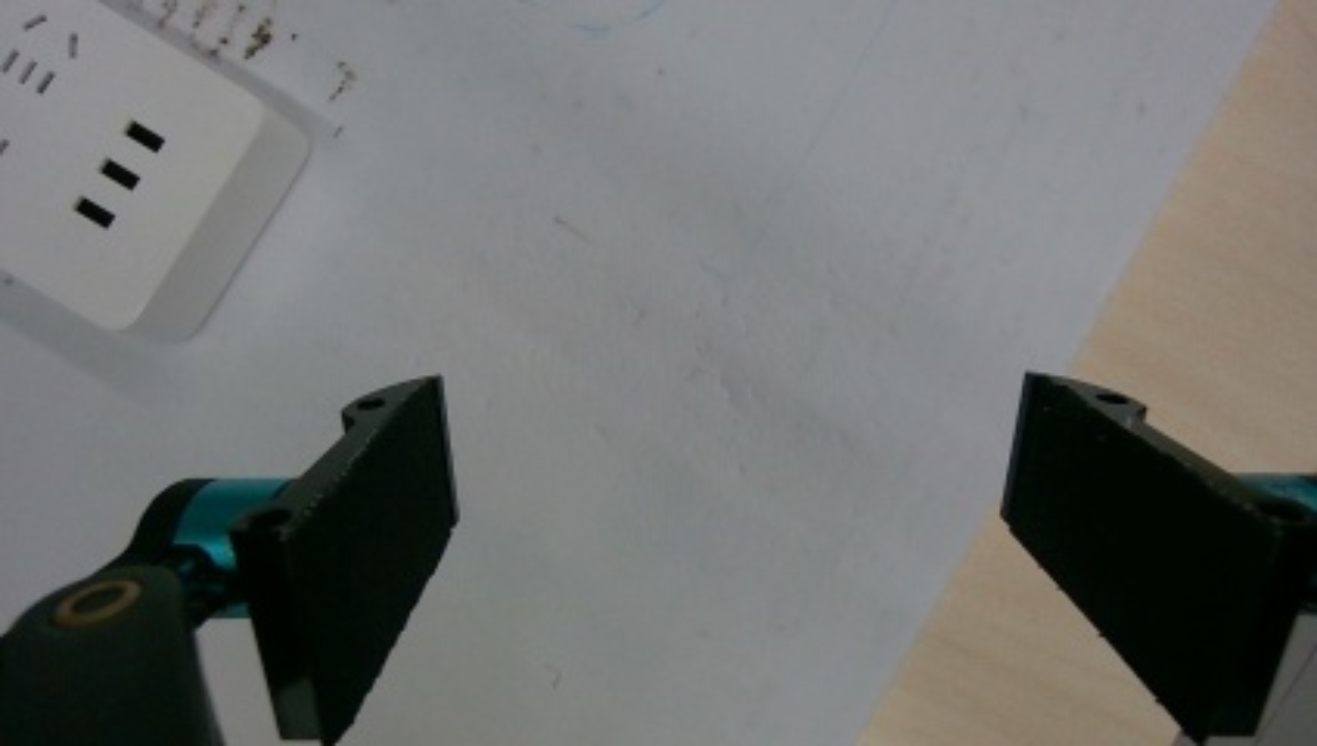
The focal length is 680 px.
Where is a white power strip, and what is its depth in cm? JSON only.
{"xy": [153, 160], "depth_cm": 20.7}
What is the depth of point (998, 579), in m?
0.241
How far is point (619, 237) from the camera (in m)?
0.239
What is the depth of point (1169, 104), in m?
0.249
